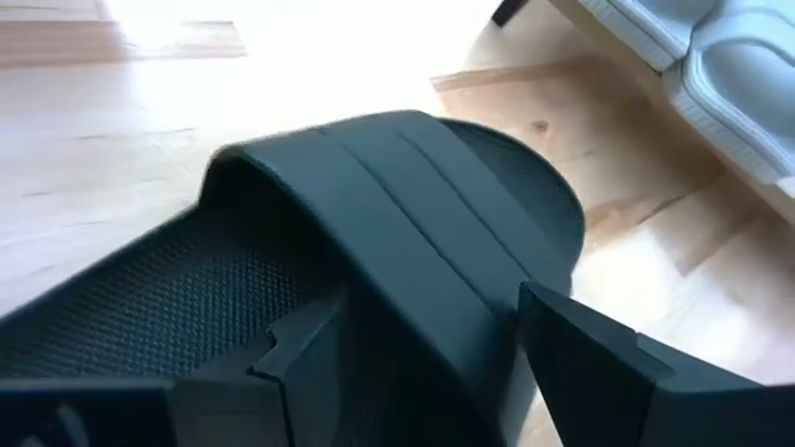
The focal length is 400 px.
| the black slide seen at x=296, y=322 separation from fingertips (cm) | 4.4 |
